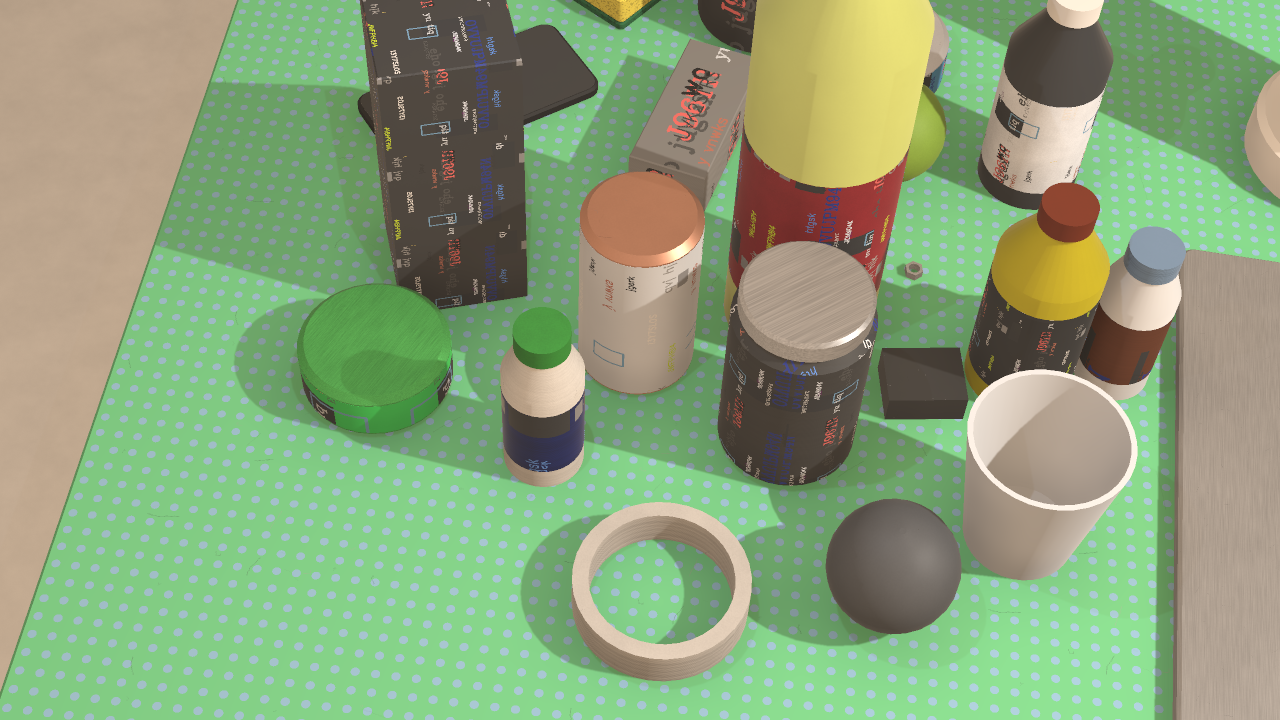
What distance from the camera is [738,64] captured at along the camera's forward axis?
1.20 m

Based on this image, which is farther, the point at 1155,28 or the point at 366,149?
the point at 1155,28

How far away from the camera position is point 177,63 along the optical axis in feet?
7.94

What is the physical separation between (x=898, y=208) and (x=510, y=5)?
298mm

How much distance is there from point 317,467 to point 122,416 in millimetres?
115

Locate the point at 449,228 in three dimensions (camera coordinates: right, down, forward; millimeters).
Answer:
(-105, -73, 1066)

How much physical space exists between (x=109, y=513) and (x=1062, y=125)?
0.58 meters

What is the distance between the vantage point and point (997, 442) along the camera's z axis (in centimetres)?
102.6

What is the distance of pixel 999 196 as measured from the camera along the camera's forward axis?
1184mm

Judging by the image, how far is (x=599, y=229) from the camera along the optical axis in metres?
1.00

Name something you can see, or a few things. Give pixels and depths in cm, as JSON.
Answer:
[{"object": "jar", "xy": [796, 362], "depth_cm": 96.8}, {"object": "bottle", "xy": [1040, 290], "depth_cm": 100.9}]

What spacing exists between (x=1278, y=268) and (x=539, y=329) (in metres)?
0.47

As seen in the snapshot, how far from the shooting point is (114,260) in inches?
87.74

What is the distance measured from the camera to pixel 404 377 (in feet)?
3.44

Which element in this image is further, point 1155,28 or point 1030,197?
point 1155,28

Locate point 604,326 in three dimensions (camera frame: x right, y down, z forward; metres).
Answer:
(-0.019, -0.018, 1.045)

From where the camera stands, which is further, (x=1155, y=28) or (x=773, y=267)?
(x=1155, y=28)

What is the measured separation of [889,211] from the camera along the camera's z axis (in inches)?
40.32
